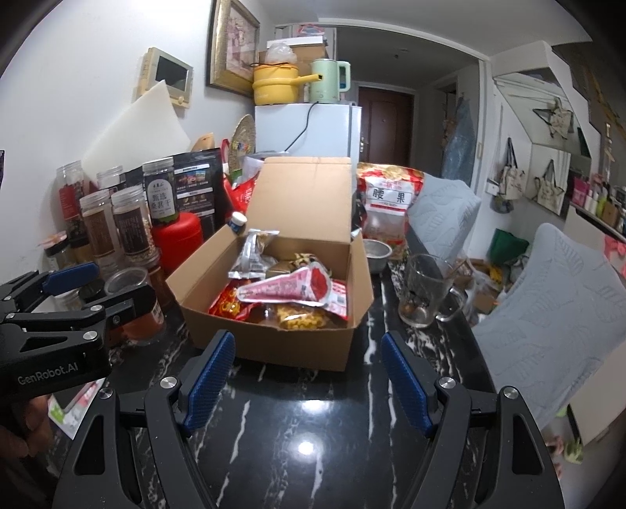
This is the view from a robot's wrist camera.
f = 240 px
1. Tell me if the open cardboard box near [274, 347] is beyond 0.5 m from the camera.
No
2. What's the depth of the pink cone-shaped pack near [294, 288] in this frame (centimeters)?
I'd estimate 38.7 cm.
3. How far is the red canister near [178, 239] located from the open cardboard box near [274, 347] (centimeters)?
Roughly 25.6 cm in a straight line.
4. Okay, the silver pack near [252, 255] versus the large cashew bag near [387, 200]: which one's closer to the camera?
That's the silver pack.
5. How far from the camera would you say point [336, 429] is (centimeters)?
Estimated at 24.0 cm.
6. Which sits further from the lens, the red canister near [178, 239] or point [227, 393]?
The red canister near [178, 239], I'd say.
